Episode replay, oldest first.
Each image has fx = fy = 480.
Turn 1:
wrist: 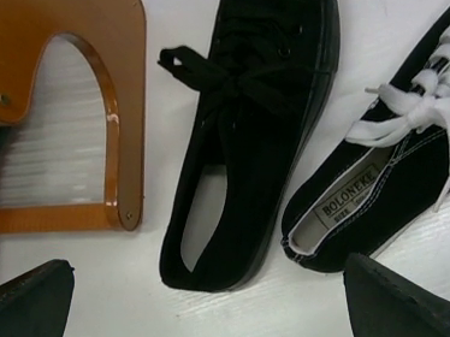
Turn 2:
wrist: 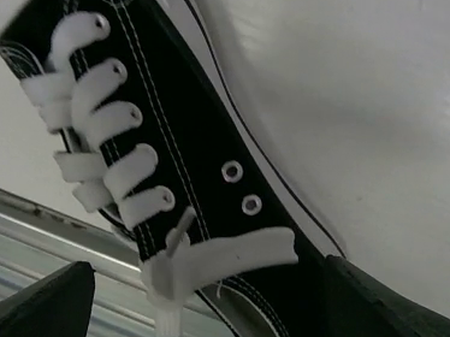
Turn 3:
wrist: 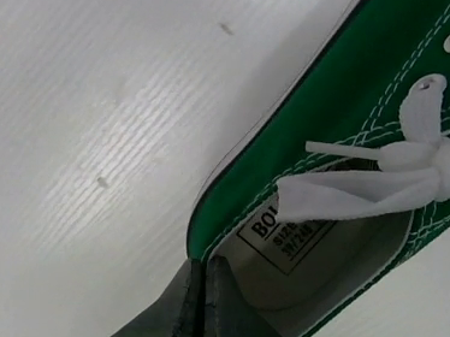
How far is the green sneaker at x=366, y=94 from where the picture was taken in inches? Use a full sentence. The depth of the green sneaker at x=366, y=94 is 6.4 inches.
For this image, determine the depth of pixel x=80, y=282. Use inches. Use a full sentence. Pixel x=80, y=282 sits 9.6 inches from the camera.
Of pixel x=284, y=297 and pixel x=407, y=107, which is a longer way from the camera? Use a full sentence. Between pixel x=284, y=297 and pixel x=407, y=107, the one lying at greater depth is pixel x=284, y=297.
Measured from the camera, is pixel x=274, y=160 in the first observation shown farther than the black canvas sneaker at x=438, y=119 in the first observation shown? Yes
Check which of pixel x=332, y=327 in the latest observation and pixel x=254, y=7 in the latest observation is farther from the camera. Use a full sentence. Checking pixel x=332, y=327 in the latest observation against pixel x=254, y=7 in the latest observation, the farther from the camera turns out to be pixel x=332, y=327 in the latest observation.
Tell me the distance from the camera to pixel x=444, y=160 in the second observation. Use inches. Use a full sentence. Pixel x=444, y=160 in the second observation sits 8.1 inches from the camera.
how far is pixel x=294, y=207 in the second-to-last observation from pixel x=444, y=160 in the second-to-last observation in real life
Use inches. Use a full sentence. The straight-line distance between pixel x=444, y=160 in the second-to-last observation and pixel x=294, y=207 in the second-to-last observation is 2.8 inches.
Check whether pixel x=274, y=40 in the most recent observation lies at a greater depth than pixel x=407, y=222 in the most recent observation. Yes
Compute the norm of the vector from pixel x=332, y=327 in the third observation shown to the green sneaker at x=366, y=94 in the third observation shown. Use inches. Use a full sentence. A string stretched from pixel x=332, y=327 in the third observation shown to the green sneaker at x=366, y=94 in the third observation shown would measure 4.9 inches.
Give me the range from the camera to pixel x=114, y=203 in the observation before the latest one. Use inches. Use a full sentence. The picture puts pixel x=114, y=203 in the observation before the latest one at a depth of 7.0 inches.
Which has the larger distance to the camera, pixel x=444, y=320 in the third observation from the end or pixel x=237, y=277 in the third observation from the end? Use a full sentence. Checking pixel x=444, y=320 in the third observation from the end against pixel x=237, y=277 in the third observation from the end, the farther from the camera turns out to be pixel x=237, y=277 in the third observation from the end.
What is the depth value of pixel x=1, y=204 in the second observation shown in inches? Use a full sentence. From where the picture was taken, pixel x=1, y=204 in the second observation shown is about 11.4 inches away.
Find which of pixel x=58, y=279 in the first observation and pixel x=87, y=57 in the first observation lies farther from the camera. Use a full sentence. Of the pair pixel x=58, y=279 in the first observation and pixel x=87, y=57 in the first observation, the one farther out is pixel x=87, y=57 in the first observation.
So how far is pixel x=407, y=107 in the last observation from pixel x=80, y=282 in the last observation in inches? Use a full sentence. The Euclidean distance from pixel x=407, y=107 in the last observation to pixel x=80, y=282 in the last observation measures 7.0 inches.
